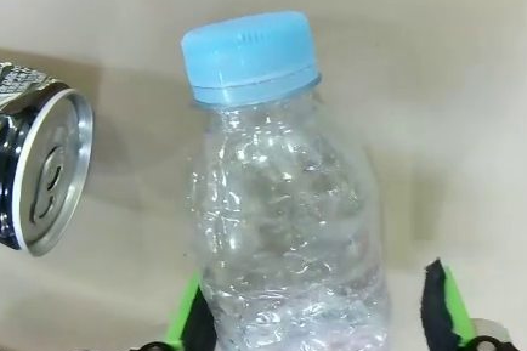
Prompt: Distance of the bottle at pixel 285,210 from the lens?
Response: 10.5 centimetres

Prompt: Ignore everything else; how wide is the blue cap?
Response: 2.0 centimetres

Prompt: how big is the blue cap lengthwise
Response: 2.9 centimetres

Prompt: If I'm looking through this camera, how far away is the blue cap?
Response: 9.0 centimetres

